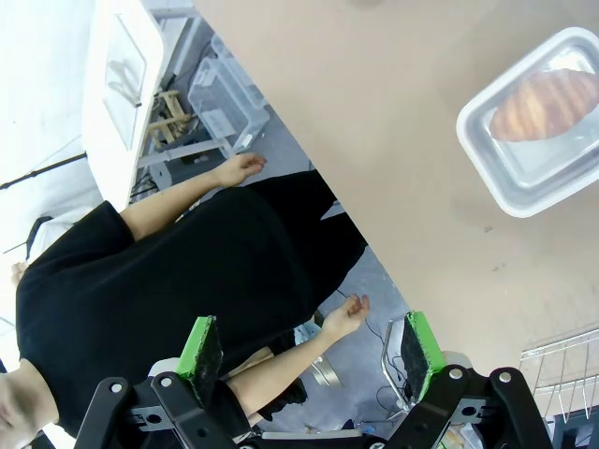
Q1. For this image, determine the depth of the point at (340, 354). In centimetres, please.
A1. 215.5 centimetres

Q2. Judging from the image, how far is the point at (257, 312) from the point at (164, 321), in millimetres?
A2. 164 millimetres

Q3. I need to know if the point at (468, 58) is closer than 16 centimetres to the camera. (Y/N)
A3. N

